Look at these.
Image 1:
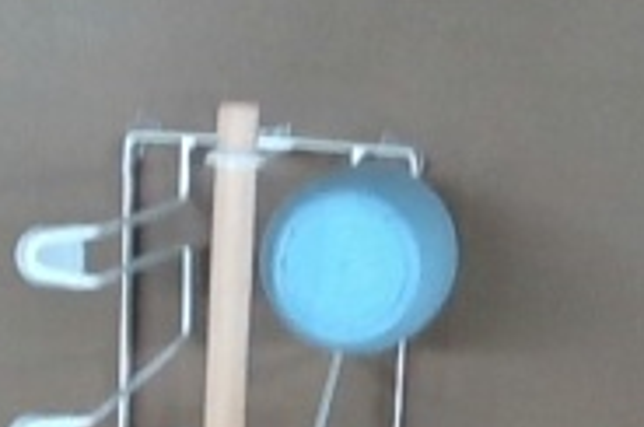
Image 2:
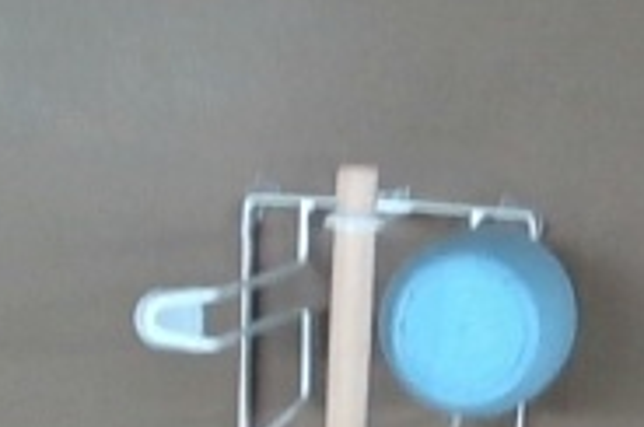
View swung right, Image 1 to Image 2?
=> no
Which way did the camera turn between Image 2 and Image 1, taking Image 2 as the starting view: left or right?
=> right
